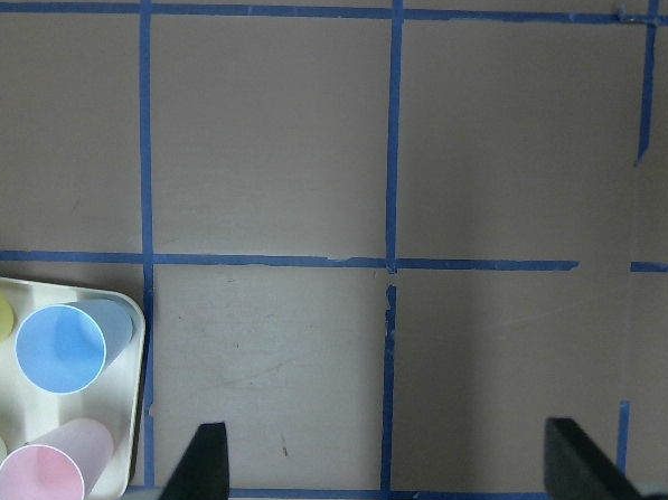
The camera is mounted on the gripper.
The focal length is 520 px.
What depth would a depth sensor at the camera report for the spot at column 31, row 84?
It's 499mm away.

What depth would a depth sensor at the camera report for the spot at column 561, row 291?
It's 511mm away.

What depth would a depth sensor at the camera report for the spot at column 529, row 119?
It's 497mm away.

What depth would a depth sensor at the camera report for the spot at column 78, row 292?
It's 514mm away.

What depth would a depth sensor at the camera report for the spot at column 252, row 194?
It's 507mm away.

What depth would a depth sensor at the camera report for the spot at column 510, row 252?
It's 509mm away.

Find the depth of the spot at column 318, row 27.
It's roughly 491mm from the lens.

